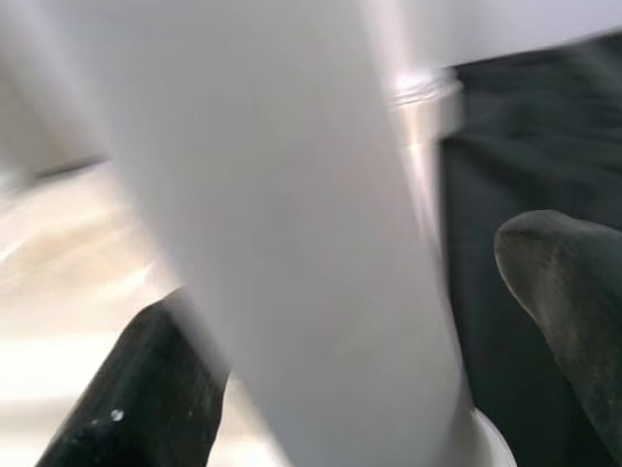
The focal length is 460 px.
Range to the spot at pixel (579, 297)?

The range from the camera to the spot at pixel (579, 297) is 0.071 m.

How far is the spot at pixel (587, 332) from where the picture was taken?

In camera coordinates, the spot at pixel (587, 332) has a depth of 0.069 m.

The spot at pixel (534, 249) or the spot at pixel (611, 376): which one is farther away from the camera?

Looking at the spot at pixel (534, 249) and the spot at pixel (611, 376), the one further back is the spot at pixel (534, 249).

In this picture, how far from the camera is the spot at pixel (566, 340)?

The picture puts the spot at pixel (566, 340) at a depth of 0.076 m.

Give me the depth of the spot at pixel (179, 327).

From where the picture was taken, the spot at pixel (179, 327) is about 0.074 m away.

0.1 m: is the spot at pixel (185, 359) farther than that from the camera? Yes or no?

No

